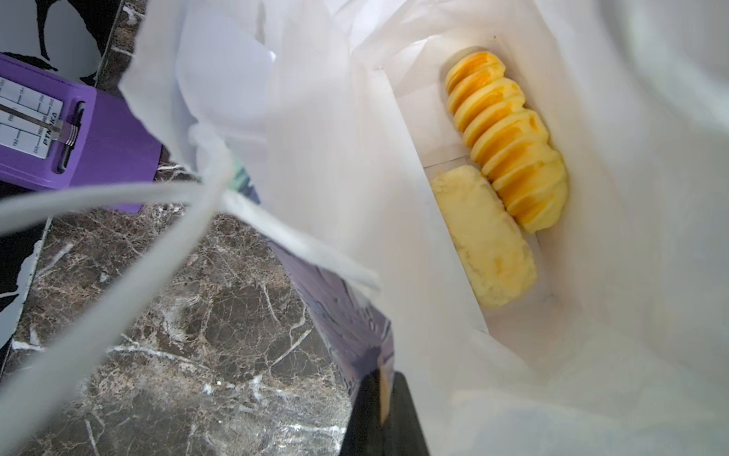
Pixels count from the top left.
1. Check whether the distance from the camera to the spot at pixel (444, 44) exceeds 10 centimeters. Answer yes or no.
Yes.
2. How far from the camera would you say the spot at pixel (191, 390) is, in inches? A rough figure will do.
About 11 inches.
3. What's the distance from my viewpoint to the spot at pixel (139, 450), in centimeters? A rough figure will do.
About 28 centimeters.
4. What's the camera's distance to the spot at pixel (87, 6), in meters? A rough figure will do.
About 0.35 meters.
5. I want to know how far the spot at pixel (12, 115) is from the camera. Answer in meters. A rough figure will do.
About 0.22 meters.
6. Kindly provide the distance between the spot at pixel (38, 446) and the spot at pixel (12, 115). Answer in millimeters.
About 263 millimeters.
